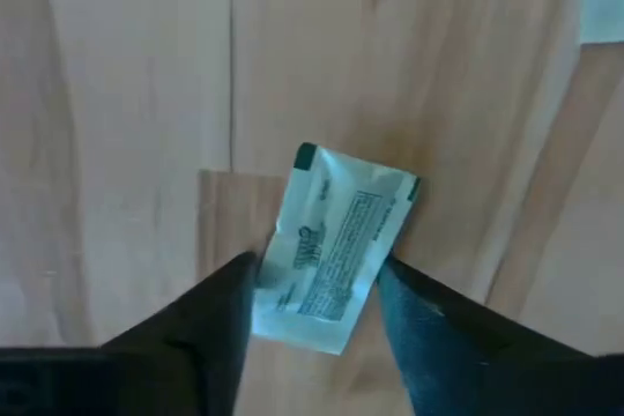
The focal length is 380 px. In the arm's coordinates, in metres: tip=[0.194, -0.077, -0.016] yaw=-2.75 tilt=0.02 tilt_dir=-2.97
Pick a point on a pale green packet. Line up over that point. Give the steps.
Pale green packet: at (349, 195)
Where the gripper would land: (321, 276)
Error right in the picture ≈ 0.006 m
Error up in the picture ≈ 0.027 m
Picture right, in the arm's axes = (cos(yaw), sin(yaw)) = (cos(-2.75), sin(-2.75)) = (-0.924, -0.382)
Picture up, in the arm's axes = (-sin(yaw), cos(yaw)) = (0.382, -0.924)
Move = error right · picture right + error up · picture up = 0.006 · (-0.924, -0.382) + 0.027 · (0.382, -0.924) = (0.005, -0.027) m
Goal = tip + move = (0.194, -0.077) + (0.005, -0.027) = (0.199, -0.104) m
Length of the move = √(0.005² + (-0.027)²) = 0.027 m
Lined up to begin with (within 0.02 m)? 0.027 ≥ 0.02, so no
